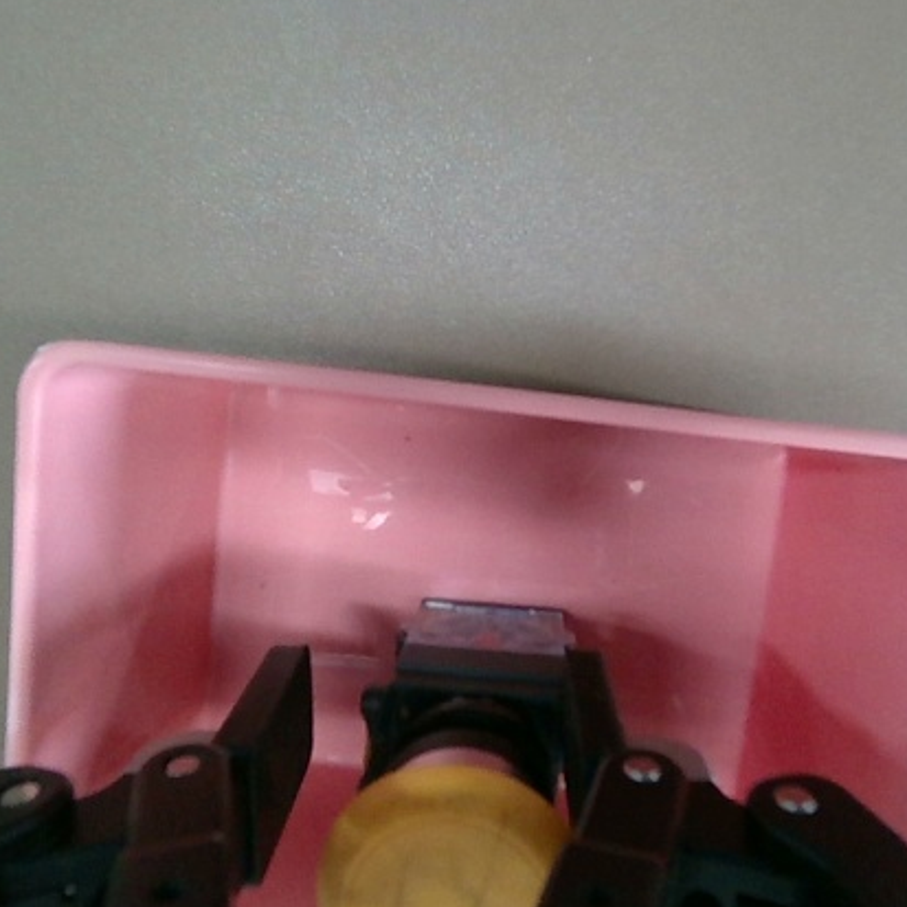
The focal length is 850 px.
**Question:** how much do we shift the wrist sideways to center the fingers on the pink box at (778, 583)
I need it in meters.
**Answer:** 0.074 meters right.

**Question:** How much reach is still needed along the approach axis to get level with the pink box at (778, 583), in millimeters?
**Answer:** 28 millimeters.

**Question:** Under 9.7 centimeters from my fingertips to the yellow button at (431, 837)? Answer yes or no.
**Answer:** Yes.

